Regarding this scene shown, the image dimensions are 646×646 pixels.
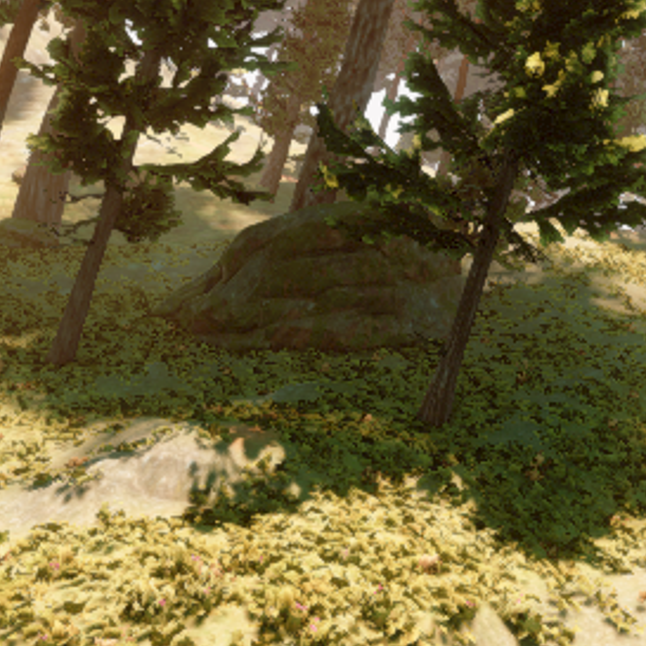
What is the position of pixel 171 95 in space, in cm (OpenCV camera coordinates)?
(-416, -658, 2232)

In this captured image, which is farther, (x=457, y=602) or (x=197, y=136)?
(x=197, y=136)

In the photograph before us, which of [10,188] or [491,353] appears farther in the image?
[10,188]

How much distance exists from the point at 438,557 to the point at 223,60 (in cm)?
1601

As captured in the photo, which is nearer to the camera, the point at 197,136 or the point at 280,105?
the point at 280,105

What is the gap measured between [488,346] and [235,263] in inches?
378

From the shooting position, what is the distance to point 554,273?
1241 inches

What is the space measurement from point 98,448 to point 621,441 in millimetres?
12961

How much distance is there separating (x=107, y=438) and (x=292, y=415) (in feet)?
14.3

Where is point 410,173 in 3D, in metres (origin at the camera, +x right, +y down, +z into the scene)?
(2.07, -3.48, 17.17)

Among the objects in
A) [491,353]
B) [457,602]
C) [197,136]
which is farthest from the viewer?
[197,136]

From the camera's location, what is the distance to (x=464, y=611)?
12860mm

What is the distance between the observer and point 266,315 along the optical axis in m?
27.1

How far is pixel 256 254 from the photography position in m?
27.6

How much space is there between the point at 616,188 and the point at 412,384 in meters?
8.17

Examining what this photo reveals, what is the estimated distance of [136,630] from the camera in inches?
477

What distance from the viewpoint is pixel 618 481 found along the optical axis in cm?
1785

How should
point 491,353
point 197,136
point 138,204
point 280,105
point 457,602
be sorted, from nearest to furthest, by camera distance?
point 457,602, point 491,353, point 138,204, point 280,105, point 197,136

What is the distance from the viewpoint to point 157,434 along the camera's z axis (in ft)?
59.4

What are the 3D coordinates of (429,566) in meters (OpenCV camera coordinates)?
(1.99, 4.29, 13.83)

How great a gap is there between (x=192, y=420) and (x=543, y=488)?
326 inches

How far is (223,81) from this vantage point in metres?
22.5

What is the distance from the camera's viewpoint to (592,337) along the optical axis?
25542 millimetres
